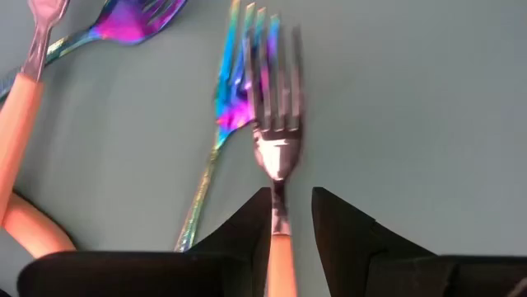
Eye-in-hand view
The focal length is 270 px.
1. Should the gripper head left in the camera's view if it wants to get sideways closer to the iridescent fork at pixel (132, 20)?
Yes
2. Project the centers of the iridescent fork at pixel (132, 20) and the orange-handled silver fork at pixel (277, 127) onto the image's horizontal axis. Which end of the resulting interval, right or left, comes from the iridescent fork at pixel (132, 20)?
Left
